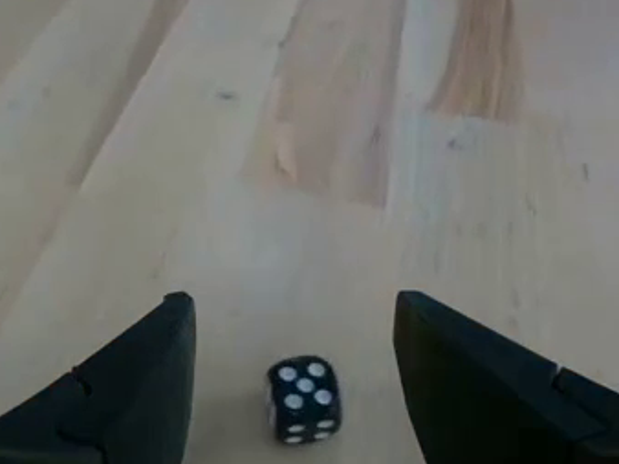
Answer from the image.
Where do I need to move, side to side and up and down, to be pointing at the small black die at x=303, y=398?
0.0cm to the left and 1.9cm down
